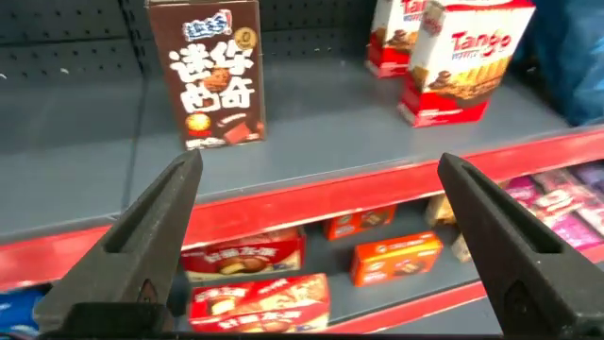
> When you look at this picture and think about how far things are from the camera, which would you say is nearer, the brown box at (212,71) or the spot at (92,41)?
The brown box at (212,71)
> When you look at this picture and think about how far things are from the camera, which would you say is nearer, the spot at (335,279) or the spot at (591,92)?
The spot at (591,92)
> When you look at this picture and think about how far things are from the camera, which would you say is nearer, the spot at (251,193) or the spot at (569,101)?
The spot at (251,193)
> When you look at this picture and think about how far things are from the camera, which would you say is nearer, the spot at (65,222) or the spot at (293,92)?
The spot at (65,222)
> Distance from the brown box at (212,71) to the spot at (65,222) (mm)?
187 mm
